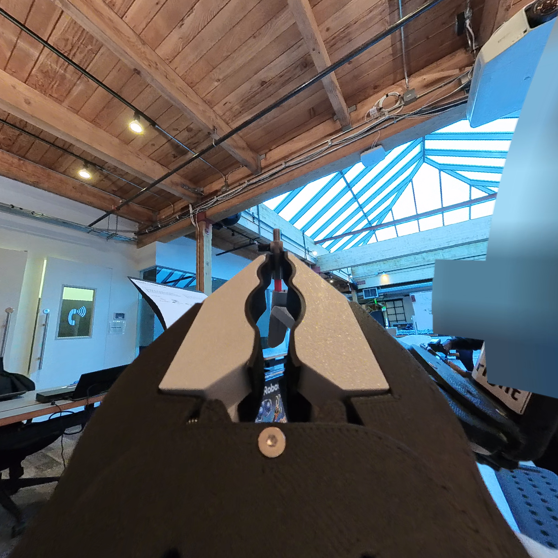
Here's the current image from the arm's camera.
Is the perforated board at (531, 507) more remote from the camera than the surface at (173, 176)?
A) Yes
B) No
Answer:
B
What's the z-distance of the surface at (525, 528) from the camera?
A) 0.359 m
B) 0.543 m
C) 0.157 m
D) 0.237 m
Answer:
A
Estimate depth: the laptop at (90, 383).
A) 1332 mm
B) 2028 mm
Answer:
A
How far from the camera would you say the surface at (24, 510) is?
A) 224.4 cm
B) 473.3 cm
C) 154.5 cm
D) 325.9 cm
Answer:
C
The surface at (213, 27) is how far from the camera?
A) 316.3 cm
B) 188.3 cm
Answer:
B
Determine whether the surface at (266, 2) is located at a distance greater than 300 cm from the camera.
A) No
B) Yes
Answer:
A
